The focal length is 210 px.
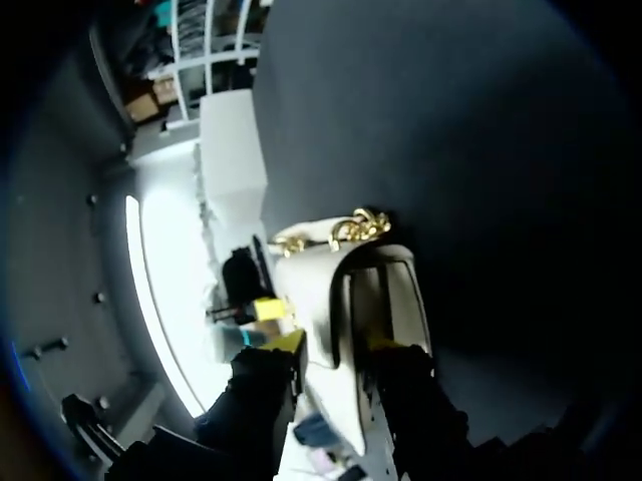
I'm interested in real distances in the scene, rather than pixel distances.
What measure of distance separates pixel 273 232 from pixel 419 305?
0.467m

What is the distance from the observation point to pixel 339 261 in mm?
101

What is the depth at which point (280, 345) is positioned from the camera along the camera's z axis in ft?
0.297

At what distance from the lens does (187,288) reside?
2389 millimetres

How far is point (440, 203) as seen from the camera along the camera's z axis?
0.082m

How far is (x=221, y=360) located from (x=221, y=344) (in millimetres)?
42

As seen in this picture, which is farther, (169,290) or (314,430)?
(169,290)

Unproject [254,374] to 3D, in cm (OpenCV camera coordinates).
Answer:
(-2.9, 4.7, 6.7)

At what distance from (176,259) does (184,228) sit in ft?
1.422

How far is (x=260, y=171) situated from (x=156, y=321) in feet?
10.071

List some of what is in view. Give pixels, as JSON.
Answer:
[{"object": "bag", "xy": [311, 280]}]

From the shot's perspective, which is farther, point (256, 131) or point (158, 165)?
point (158, 165)

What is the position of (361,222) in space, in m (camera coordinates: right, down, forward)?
(0.018, -0.015, 0.125)

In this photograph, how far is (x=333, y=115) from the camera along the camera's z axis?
0.452 feet

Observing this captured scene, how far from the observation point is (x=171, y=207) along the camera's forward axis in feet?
7.858

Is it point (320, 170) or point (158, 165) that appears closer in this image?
point (320, 170)

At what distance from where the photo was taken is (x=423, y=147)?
3.19 inches

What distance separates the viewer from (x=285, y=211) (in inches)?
13.54
